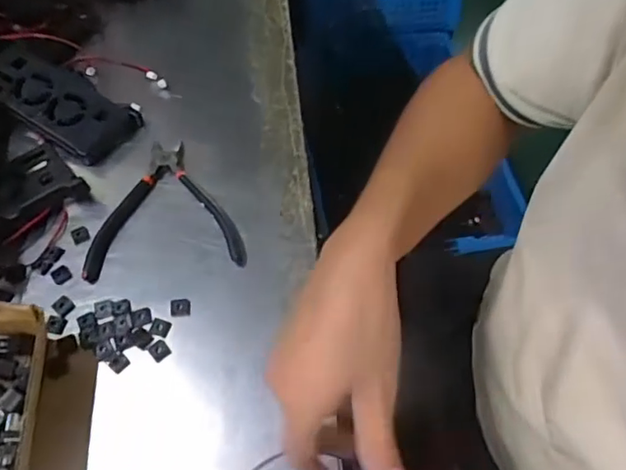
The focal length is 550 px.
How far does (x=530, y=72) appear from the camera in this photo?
1.194 feet

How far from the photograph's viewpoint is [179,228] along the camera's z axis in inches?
18.50

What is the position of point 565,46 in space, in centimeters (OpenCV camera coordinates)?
(15.8, -11.8, 34.5)

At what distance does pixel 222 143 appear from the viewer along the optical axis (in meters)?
0.51

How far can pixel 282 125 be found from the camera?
521 millimetres

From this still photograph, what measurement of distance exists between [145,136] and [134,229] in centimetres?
10.2

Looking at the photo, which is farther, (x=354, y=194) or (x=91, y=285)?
(x=354, y=194)

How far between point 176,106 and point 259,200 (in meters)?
0.15

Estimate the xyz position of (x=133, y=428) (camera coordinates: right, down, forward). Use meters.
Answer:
(-0.129, 0.138, 0.395)

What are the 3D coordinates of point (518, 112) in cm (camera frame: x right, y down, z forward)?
(14.3, -8.5, 38.5)

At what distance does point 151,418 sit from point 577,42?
14.94 inches

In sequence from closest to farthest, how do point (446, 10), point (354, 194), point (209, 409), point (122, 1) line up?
point (209, 409)
point (122, 1)
point (354, 194)
point (446, 10)

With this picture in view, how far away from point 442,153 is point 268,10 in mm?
313

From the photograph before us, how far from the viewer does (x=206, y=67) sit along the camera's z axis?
0.56 meters

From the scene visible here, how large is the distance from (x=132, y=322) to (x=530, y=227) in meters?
0.31

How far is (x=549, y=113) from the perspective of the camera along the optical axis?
373 millimetres

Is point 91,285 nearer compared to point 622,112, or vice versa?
point 622,112

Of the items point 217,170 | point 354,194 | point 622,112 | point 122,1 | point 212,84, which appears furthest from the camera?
point 354,194

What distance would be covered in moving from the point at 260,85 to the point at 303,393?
33.7 cm

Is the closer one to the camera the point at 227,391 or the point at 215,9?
the point at 227,391

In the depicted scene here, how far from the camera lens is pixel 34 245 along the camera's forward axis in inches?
18.45

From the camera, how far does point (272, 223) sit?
1.531 ft

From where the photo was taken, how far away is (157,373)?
410 mm
